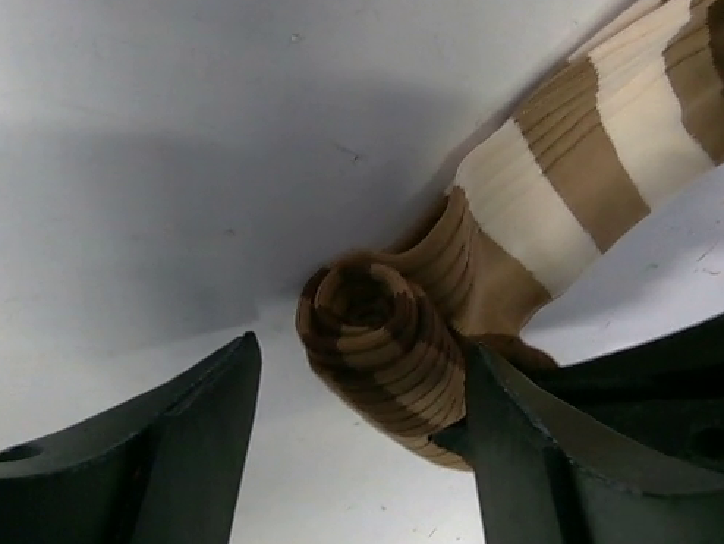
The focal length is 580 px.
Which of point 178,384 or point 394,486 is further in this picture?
point 394,486

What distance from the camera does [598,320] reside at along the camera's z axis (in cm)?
23.4

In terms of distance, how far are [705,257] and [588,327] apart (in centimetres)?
6.1

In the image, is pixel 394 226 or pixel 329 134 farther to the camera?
pixel 394 226

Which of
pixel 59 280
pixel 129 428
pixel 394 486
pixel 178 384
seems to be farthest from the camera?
pixel 394 486

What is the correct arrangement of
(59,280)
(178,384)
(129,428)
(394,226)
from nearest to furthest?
(129,428), (178,384), (59,280), (394,226)

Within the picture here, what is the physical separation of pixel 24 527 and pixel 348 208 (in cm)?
11.0

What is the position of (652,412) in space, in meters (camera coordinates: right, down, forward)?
(0.071, 0.035, 0.137)

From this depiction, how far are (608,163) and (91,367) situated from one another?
15.4 centimetres

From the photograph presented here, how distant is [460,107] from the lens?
14.7 cm

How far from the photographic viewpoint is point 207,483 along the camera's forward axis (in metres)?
0.108

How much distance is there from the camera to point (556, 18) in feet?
0.465

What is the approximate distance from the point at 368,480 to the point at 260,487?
0.161 ft

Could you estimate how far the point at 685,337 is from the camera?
144 mm

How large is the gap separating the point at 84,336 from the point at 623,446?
0.125 meters

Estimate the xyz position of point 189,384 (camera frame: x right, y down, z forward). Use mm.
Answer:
(-32, 21, 108)

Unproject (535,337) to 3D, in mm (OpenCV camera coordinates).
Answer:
(69, 26, 223)

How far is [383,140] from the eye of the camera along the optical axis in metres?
0.144

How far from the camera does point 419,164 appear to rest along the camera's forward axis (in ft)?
0.502

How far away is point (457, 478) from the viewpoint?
0.269m

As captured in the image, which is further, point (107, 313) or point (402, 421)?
point (402, 421)

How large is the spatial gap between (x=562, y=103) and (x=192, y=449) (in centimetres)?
12.4

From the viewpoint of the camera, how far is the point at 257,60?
0.121 meters
